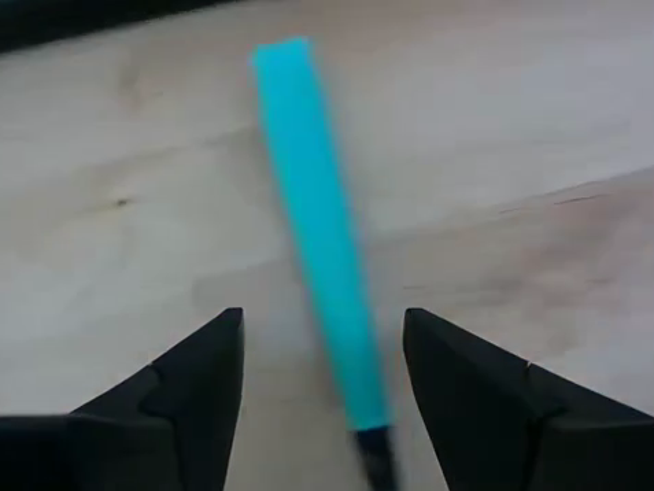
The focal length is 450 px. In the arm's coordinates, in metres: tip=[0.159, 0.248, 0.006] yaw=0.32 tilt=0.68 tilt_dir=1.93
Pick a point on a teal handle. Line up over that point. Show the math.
Teal handle: pixel (313, 218)
Where the gripper would land: (324, 330)
Offset right in the image ≈ -0.002 m
Offset up in the image ≈ 0.029 m
Image right, in the arm's axes = (cos(yaw), sin(yaw)) = (cos(0.32), sin(0.32)) = (0.949, 0.315)
Image up, in the arm's axes = (-sin(yaw), cos(yaw)) = (-0.315, 0.949)
Move = offset right * image right + offset up * image up = -0.002 * (0.949, 0.315) + 0.029 * (-0.315, 0.949) = (-0.011, 0.027) m
New position = tip + move = (0.159, 0.248) + (-0.011, 0.027) = (0.148, 0.275) m
Distance to move = sqrt((-0.011)^2 + 0.027^2) = 0.029 m
Already lined up (within 0.02 m)? 0.029 >= 0.02, so no
